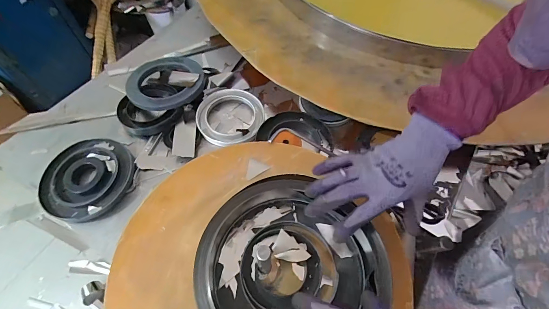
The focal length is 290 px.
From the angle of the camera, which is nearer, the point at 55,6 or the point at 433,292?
the point at 433,292

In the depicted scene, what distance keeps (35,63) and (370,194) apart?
154.5 centimetres

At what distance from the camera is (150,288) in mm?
384

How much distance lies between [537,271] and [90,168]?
62.0 cm

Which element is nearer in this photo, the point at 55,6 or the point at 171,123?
the point at 171,123

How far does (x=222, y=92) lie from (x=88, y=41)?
126.7 centimetres

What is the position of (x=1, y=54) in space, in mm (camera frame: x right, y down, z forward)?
(-1091, -398, 1175)

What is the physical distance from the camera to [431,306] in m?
0.611

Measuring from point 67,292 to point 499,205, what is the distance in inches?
71.86

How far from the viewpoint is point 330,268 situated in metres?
0.397

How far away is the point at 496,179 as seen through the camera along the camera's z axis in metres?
1.329

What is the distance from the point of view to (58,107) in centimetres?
59.8

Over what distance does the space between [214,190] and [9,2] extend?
131.9 centimetres

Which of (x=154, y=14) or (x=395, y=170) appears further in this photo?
(x=154, y=14)

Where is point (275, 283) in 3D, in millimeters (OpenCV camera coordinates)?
(2, 171, 391)

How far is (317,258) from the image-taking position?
0.401m

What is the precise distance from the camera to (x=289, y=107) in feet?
2.092

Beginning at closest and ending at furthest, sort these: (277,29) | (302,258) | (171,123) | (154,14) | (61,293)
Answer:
(302,258) < (171,123) < (277,29) < (61,293) < (154,14)

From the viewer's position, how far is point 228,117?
603 mm

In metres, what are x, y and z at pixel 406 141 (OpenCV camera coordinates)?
(0.164, -0.016, 0.366)

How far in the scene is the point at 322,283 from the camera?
0.389 metres

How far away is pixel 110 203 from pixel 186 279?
0.205 m

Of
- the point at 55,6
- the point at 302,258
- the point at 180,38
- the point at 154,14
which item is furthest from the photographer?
the point at 154,14
